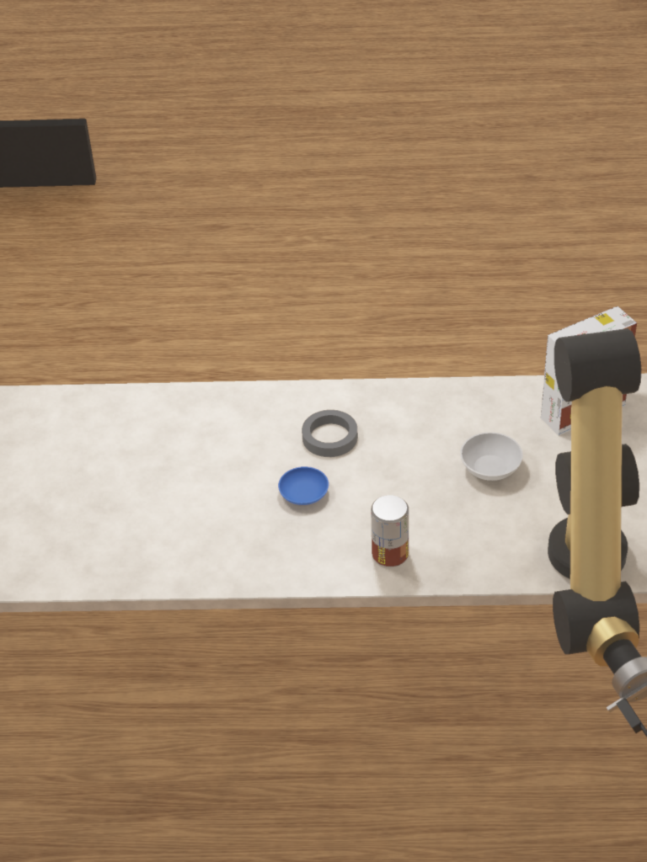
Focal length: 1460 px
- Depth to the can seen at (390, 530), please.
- about 2.51 metres
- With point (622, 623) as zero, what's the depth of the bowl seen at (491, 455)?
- about 0.44 metres
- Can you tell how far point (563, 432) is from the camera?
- about 2.80 metres
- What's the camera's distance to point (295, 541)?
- about 2.63 metres
